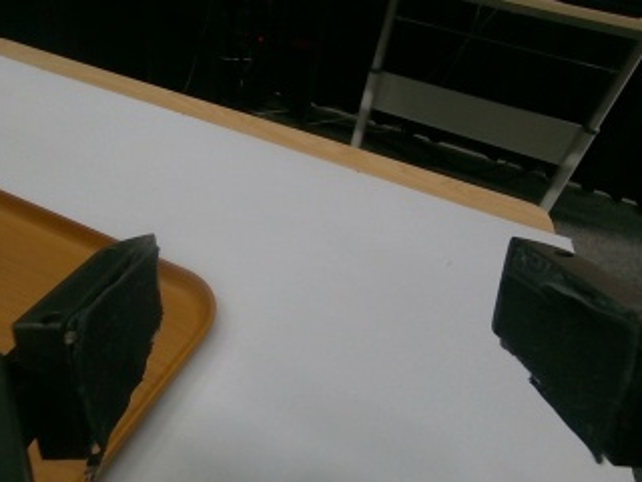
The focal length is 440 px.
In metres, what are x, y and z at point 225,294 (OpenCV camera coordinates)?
(-0.060, 0.033, 0.269)

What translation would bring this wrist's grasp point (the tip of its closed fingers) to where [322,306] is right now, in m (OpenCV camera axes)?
(0.001, 0.035, 0.167)

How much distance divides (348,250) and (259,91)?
6.187ft

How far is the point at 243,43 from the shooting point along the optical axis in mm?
1850

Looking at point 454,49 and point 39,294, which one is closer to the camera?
point 39,294

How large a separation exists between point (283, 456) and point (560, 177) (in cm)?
168.8

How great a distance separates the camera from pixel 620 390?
0.069 meters

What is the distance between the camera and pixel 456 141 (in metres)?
2.233

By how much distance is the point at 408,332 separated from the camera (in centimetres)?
27.7

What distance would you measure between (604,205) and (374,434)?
226.4 centimetres

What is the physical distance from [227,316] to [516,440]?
0.167 meters

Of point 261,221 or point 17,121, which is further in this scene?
point 17,121

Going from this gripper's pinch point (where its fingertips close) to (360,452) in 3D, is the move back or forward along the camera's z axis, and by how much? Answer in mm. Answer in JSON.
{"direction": "forward", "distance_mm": 94}

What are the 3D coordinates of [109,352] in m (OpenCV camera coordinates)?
(-0.036, 0.019, 0.072)

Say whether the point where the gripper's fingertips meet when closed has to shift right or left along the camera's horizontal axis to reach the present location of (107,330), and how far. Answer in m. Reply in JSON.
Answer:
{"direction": "left", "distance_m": 0.035}

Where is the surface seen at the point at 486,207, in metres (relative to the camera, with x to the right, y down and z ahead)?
(0.173, -0.035, 0.474)

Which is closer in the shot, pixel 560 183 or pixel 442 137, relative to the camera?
pixel 560 183

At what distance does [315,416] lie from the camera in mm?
217

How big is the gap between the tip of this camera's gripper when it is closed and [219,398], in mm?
132

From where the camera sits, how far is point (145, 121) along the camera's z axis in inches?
17.25

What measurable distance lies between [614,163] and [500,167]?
0.498 metres

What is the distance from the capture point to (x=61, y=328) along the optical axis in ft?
0.198

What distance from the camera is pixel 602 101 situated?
57.29 inches

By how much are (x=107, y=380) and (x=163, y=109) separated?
0.452m

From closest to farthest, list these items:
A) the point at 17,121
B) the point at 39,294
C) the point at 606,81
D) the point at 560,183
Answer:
1. the point at 39,294
2. the point at 17,121
3. the point at 560,183
4. the point at 606,81

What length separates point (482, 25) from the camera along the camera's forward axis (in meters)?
1.824

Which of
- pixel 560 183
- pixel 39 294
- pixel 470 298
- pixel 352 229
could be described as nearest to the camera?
pixel 39 294
